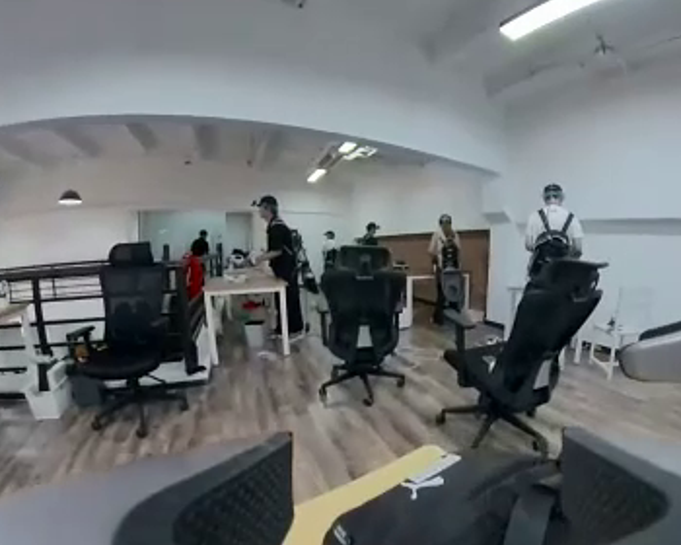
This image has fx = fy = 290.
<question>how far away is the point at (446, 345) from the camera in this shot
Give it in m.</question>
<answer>3.240</answer>
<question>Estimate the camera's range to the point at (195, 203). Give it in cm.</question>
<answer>622.8</answer>
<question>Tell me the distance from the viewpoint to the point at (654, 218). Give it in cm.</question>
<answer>177.7</answer>
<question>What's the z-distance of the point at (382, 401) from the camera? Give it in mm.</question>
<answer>2067</answer>
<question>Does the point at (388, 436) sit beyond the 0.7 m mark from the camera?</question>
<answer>yes</answer>
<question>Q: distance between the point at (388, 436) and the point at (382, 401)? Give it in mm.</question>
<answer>456</answer>
